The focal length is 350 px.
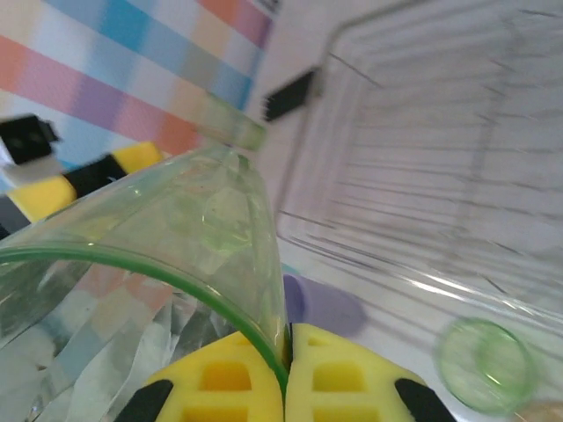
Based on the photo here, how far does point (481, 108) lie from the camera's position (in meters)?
0.414

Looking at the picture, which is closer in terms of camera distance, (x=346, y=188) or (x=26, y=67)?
(x=346, y=188)

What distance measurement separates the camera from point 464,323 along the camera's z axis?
0.372m

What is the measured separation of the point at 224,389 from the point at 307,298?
0.317 metres

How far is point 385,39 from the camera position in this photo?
0.556 meters

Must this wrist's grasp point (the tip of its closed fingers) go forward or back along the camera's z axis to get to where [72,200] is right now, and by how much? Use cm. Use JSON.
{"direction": "forward", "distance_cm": 15.9}

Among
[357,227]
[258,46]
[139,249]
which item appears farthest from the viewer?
[258,46]

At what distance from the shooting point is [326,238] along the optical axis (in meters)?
0.547

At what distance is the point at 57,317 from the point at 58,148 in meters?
0.662

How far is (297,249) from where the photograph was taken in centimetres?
58.9

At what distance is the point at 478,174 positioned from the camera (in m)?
0.399

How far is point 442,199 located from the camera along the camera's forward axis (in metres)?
0.423

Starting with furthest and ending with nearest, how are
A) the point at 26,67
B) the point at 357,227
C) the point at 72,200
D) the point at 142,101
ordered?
1. the point at 142,101
2. the point at 26,67
3. the point at 357,227
4. the point at 72,200

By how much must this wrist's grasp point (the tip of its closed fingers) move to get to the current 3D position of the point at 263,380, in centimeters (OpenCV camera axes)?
(-0.4, -0.4, -2.9)

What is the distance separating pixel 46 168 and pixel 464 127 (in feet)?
1.523

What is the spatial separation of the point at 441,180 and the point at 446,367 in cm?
21.8

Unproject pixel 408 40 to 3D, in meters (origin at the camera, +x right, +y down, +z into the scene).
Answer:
(0.200, -0.262, 0.522)

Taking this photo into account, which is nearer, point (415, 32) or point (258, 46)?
point (415, 32)

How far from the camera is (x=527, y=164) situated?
14.33 inches

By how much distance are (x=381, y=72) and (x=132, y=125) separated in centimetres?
51.5

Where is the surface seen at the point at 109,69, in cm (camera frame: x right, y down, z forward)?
(-34.0, -29.1, 69.5)

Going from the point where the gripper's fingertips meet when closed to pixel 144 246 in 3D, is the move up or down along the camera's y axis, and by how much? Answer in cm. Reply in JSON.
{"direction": "up", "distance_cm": 2.8}

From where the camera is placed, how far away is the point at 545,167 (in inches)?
13.83

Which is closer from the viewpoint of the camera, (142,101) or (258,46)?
(142,101)

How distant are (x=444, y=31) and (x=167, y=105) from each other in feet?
1.866

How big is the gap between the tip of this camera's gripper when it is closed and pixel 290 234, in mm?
519

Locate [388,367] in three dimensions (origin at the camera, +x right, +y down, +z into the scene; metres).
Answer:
(0.022, 0.030, 0.067)
